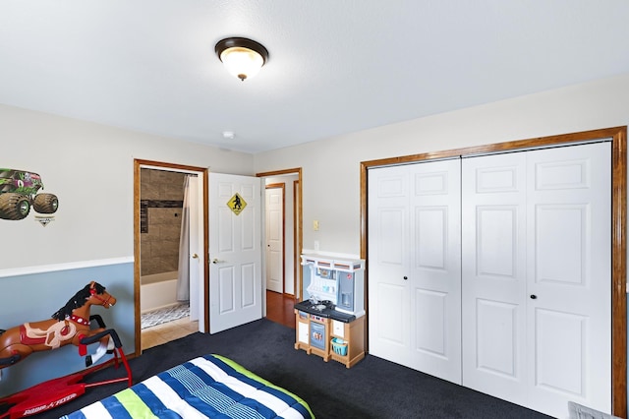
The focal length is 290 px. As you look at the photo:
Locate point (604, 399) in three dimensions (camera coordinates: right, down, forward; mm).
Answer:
(2018, 1321, 2045)

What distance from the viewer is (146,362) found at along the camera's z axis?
119 inches

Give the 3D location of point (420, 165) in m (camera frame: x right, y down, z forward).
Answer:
(1.03, -0.43, 2.87)

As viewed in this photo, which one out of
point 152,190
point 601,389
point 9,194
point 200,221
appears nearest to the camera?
point 601,389

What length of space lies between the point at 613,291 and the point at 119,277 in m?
4.22

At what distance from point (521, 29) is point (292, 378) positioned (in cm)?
303

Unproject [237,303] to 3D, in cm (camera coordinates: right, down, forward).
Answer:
(-106, 129, 404)

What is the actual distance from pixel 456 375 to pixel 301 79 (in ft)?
9.27

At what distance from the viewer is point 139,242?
322 cm

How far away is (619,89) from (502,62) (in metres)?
0.92

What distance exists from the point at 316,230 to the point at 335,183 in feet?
2.12

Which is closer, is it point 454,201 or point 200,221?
point 454,201

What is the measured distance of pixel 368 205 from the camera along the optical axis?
323 cm

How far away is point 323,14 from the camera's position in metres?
1.36

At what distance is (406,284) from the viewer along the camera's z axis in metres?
2.97

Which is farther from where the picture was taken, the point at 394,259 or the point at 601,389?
the point at 394,259

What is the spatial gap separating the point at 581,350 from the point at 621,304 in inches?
17.0

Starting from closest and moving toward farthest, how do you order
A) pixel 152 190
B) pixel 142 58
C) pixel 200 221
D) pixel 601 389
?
pixel 142 58 < pixel 601 389 < pixel 200 221 < pixel 152 190

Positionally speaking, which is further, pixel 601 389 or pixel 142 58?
pixel 601 389

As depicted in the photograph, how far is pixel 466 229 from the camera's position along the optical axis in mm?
2609

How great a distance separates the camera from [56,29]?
1.46m

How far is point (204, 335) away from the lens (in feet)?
12.1

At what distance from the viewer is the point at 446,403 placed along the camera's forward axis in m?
2.37
